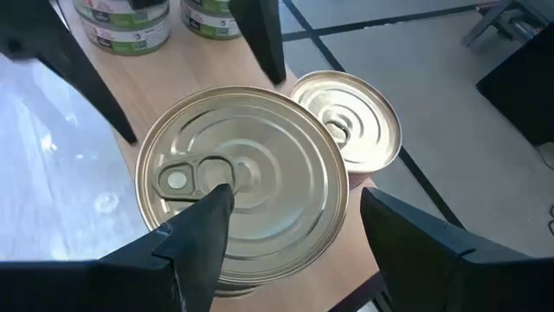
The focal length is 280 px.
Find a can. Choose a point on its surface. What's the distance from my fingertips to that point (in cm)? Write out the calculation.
Where the fingertips would meet: pixel (302, 204), depth ≈ 10.9 cm
Can: pixel (235, 137), depth ≈ 12.4 cm
Forward = object depth - fingertip depth = 12.4 - 10.9 = 1.5 cm
Right of the fingertips ≈ -2.8 cm
Down from the fingertips ≈ -2.7 cm
Straight-line distance = √(forward² + right² + down²) = √(1.5² + (-2.8)² + (-2.7)²) = 4.2 cm
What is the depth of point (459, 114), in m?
1.694
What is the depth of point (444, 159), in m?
1.544
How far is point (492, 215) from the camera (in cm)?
147.9
